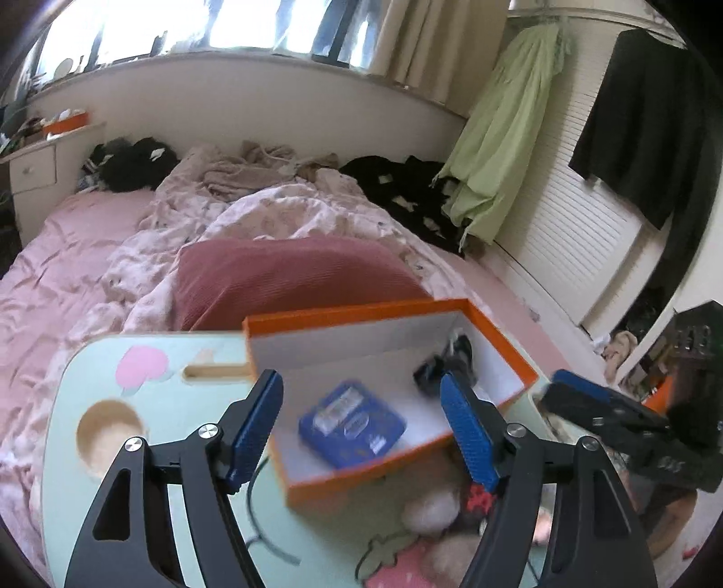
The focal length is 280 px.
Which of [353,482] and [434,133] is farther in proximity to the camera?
[434,133]

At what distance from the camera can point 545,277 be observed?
2.829ft

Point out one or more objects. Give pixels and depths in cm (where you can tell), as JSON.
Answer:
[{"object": "pale green table", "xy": [82, 507]}, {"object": "black lacy cloth", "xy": [445, 364]}, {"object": "orange box", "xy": [361, 476]}, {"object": "blue tin", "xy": [353, 423], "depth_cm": 19.4}, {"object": "pink bed", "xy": [136, 235], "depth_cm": 50.4}]

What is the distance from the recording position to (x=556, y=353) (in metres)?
0.750

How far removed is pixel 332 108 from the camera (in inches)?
40.19

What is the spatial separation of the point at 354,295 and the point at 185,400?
0.209 meters

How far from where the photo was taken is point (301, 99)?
0.955 m

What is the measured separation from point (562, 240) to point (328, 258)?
91.0cm

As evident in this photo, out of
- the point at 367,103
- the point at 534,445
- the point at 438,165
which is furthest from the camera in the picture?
the point at 438,165

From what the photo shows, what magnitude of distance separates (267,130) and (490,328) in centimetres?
120.0

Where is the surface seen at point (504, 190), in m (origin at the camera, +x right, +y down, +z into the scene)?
(0.549, -0.429, 0.884)

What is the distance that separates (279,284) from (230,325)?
68 mm

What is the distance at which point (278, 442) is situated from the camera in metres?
0.187

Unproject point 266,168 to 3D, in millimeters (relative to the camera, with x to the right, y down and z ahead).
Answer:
(-370, -537, 969)

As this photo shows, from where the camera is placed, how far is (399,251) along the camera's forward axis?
0.747m

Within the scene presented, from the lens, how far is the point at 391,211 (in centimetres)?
112.6

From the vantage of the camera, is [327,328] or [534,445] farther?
[327,328]

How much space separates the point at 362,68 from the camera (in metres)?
0.887
